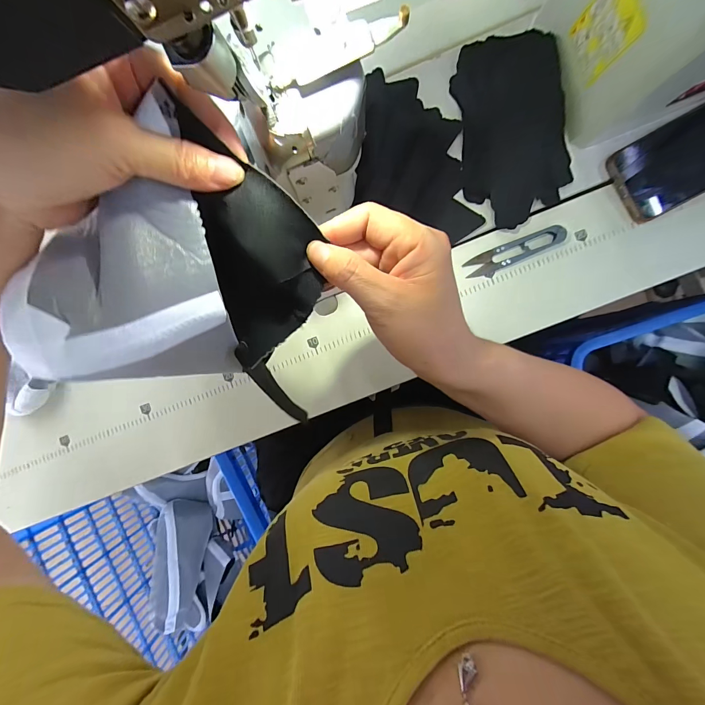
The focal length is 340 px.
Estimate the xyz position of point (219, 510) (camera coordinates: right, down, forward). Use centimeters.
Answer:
(-33.9, 40.1, 85.9)

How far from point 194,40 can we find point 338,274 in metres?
0.108

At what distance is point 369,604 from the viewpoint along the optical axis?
0.177m

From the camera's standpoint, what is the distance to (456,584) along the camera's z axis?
0.570 ft

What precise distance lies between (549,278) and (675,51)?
180 millimetres

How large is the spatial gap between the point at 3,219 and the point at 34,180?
0.026 meters

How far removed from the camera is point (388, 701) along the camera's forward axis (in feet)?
0.468

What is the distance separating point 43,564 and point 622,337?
1067 millimetres

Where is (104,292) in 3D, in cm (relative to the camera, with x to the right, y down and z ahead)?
(-11.9, -2.9, 16.2)

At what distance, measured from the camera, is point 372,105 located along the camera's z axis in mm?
308

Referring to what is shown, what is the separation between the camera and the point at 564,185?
0.342 metres

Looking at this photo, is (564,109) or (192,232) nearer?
(192,232)

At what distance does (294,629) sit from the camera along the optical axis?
173mm

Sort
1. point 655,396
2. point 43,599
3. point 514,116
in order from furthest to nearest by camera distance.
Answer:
1. point 655,396
2. point 514,116
3. point 43,599

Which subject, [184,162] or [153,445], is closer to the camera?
[184,162]

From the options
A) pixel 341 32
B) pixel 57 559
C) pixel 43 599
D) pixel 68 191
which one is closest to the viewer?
pixel 68 191

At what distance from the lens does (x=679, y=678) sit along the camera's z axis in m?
0.127

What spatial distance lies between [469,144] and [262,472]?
0.515m

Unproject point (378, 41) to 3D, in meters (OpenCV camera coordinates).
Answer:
(0.012, -0.150, 0.163)

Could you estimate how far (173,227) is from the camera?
6.85 inches

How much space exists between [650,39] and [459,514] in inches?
13.91

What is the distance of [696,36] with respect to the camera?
216mm

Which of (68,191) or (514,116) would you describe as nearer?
(68,191)
